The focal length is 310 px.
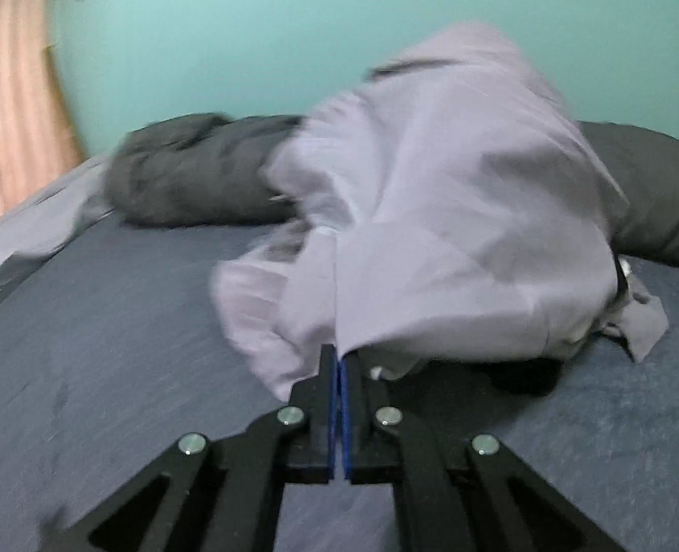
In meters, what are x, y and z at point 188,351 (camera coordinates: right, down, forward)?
(-0.207, 0.104, 0.383)

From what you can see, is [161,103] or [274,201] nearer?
[274,201]

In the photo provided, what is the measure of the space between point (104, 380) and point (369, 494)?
39.6 centimetres

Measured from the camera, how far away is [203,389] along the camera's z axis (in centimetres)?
33.3

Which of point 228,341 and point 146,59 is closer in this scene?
point 228,341

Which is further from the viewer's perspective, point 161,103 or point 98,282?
point 161,103

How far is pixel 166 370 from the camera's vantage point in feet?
1.17

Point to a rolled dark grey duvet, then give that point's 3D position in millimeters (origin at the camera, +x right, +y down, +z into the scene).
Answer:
(195, 169), at (-315, -232, 602)

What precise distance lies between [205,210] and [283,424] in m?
0.63

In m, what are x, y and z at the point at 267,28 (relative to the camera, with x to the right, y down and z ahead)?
(-0.210, -0.730, 0.687)

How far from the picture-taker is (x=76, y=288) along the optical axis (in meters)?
0.56

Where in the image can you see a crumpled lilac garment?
(444, 230)

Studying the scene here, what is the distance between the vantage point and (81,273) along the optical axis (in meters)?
0.62

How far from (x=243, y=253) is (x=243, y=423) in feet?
1.11

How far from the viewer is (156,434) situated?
281 mm

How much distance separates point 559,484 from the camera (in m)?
0.19

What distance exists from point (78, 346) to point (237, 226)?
1.363 feet

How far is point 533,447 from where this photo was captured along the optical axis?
226 millimetres

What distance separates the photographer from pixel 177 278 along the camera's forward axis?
530 mm
